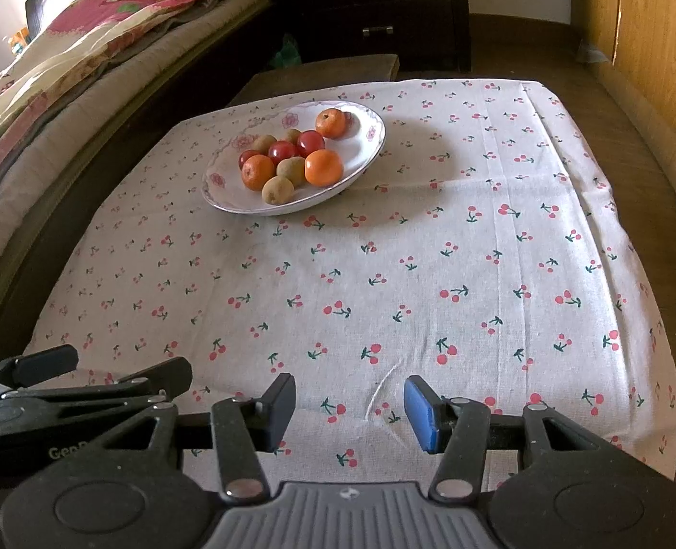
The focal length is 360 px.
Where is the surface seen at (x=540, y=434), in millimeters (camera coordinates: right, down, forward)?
(46, 36, 66)

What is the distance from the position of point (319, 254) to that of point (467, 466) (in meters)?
0.23

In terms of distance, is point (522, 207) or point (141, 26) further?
point (141, 26)

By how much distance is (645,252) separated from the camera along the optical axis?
0.49 meters

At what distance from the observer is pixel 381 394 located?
20.5 cm

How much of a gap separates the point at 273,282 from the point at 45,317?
310 mm

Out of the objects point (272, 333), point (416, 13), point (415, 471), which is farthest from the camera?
point (416, 13)

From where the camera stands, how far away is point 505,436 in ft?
0.26

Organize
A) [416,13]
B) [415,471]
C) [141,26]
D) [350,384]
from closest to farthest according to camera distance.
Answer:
[415,471], [350,384], [141,26], [416,13]

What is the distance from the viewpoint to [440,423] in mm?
90

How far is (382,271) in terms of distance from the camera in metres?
0.26

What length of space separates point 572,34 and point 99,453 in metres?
1.64

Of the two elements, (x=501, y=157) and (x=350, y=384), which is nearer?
(x=350, y=384)

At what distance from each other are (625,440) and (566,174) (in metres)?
0.23

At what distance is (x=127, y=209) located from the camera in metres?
0.40

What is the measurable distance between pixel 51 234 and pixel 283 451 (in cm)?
42.0

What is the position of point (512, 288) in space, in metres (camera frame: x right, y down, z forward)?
(0.119, 0.008, 0.223)

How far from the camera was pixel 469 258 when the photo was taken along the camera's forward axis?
0.25 m

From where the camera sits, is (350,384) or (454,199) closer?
(350,384)

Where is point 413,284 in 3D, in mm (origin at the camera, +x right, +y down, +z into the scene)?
(53, 7, 246)

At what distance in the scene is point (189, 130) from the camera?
20.08 inches

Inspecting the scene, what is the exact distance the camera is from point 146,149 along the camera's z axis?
514 mm

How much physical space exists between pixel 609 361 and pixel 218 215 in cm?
35.6
